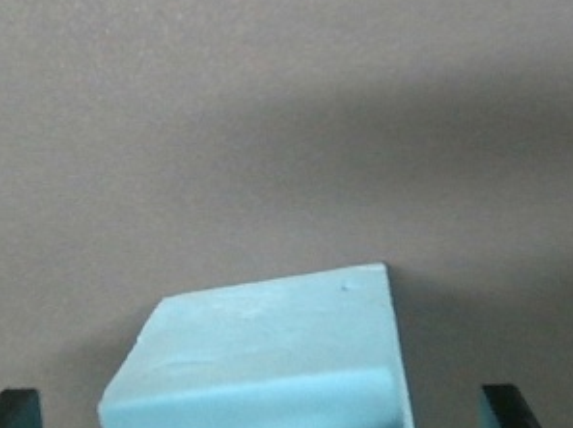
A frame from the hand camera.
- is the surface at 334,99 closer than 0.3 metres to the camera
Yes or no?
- yes
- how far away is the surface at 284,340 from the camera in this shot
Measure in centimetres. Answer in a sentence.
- Relative to the camera, the surface at 284,340 sits at a depth of 15.7 centimetres.
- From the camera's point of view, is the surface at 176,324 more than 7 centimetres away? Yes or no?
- yes
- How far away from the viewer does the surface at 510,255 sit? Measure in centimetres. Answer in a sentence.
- In camera coordinates, the surface at 510,255 has a depth of 19.7 centimetres.
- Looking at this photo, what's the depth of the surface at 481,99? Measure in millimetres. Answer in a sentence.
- In this image, the depth of the surface at 481,99 is roughly 188 millimetres.
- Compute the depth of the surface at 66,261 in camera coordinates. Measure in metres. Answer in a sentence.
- The z-distance from the camera to the surface at 66,261 is 0.207 metres.
